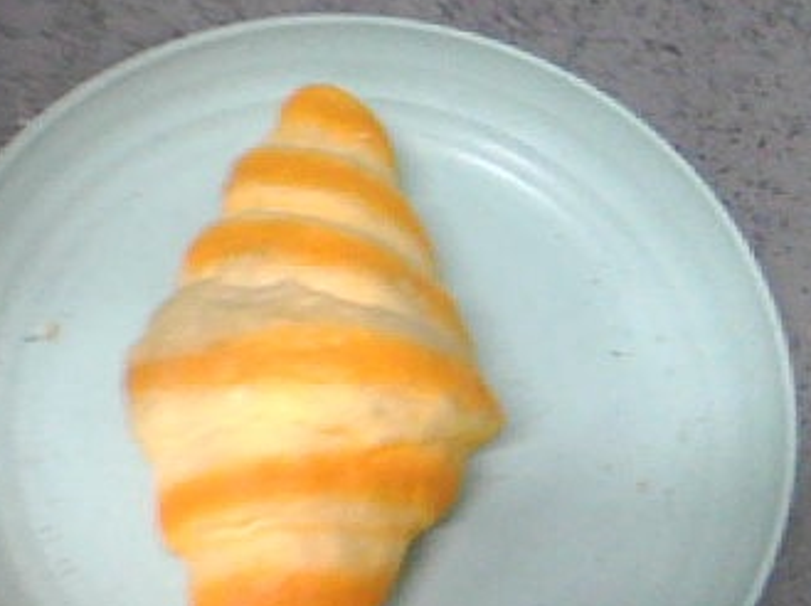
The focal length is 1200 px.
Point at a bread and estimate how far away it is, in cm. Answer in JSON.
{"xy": [309, 400], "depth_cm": 25.1}
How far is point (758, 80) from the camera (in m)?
0.346
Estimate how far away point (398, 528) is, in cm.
25.8
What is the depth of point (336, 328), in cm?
25.5
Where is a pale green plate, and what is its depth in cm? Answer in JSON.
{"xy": [595, 572], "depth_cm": 27.9}
